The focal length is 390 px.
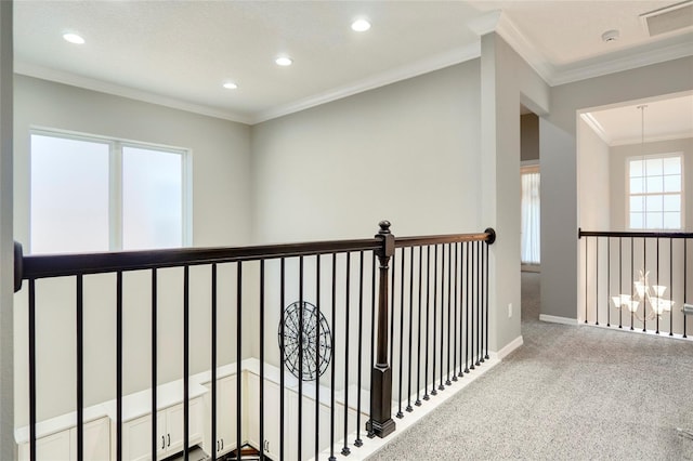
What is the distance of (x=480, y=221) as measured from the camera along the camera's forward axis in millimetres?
3225

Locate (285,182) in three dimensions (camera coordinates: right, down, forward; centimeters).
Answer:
(-83, -66, 525)

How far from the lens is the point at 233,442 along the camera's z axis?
5504mm

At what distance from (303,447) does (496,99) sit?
4521mm

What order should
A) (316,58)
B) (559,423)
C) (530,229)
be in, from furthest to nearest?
(530,229) > (316,58) > (559,423)

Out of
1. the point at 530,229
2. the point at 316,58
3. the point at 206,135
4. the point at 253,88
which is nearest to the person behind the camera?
the point at 316,58

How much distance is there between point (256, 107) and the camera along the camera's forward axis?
5.21 m

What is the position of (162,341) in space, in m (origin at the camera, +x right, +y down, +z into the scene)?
(-2.24, 1.35, 4.70)

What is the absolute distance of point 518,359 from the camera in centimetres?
294

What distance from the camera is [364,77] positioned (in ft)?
13.4

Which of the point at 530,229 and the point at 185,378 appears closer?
the point at 185,378

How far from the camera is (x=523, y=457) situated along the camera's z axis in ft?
5.58

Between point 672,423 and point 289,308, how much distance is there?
4016 mm

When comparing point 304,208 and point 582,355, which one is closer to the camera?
point 582,355

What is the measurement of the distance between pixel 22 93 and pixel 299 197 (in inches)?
118

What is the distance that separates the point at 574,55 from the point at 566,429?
3.16 metres

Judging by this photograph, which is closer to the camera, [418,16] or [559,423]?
[559,423]

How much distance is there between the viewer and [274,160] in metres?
5.40

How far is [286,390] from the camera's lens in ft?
16.2

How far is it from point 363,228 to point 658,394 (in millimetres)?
2824

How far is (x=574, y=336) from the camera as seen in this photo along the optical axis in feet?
11.8

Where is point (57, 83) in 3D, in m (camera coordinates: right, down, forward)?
(-2.96, -1.50, 3.96)

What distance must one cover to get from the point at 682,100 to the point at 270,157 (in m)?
5.24
